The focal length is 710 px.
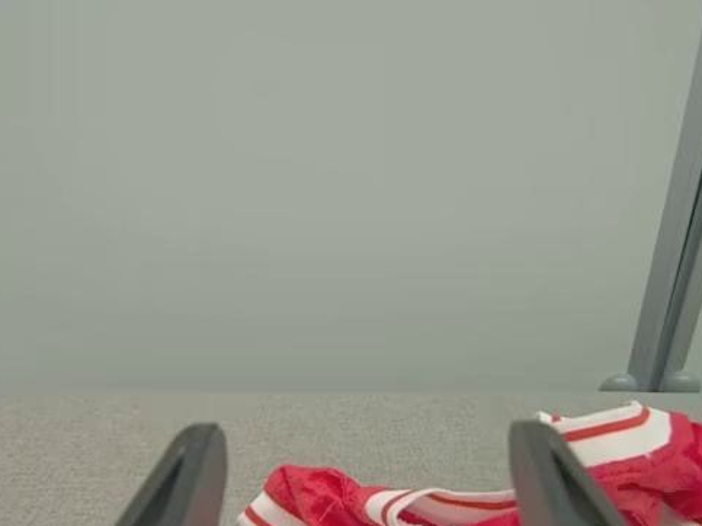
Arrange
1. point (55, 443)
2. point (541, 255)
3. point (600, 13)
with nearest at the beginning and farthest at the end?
point (55, 443), point (600, 13), point (541, 255)

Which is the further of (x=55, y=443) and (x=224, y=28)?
(x=224, y=28)

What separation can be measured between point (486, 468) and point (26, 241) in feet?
1.759

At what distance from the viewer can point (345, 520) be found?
0.246 m

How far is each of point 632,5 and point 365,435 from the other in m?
0.468

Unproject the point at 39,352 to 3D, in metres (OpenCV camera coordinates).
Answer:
(-0.322, 0.094, 0.741)

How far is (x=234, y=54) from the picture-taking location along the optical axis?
2.153 feet

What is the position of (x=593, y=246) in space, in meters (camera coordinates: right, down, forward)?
(0.240, -0.016, 0.707)

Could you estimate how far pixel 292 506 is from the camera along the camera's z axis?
0.866ft

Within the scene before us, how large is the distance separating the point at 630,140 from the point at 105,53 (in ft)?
1.555

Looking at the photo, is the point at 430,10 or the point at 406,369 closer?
the point at 430,10

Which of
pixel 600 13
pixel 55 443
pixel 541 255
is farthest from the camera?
pixel 541 255

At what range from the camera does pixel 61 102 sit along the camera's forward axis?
669 millimetres

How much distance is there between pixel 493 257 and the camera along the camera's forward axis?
27.95 inches

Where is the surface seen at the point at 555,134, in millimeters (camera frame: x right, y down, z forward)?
(188, -116, 674)

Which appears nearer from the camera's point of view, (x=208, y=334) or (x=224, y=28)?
(x=224, y=28)

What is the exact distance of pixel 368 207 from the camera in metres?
0.695

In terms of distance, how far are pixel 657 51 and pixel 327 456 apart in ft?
1.631

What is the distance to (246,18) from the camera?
648 millimetres

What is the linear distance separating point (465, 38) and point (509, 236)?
0.182 m

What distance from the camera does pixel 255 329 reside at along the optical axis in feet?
2.404

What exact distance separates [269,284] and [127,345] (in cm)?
16.4

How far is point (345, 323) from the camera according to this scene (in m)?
0.730
